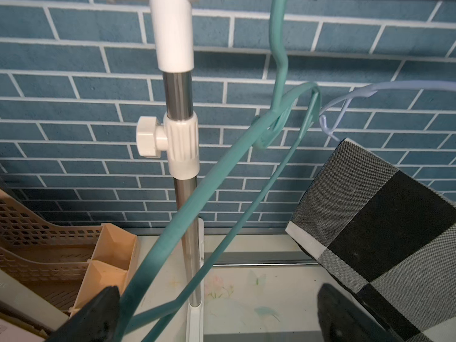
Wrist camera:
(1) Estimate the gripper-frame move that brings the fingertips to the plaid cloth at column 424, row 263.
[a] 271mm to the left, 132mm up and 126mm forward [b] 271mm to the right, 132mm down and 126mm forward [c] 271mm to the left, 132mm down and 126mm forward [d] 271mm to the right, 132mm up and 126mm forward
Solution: [b]
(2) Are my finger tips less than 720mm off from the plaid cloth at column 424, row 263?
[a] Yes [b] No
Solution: [a]
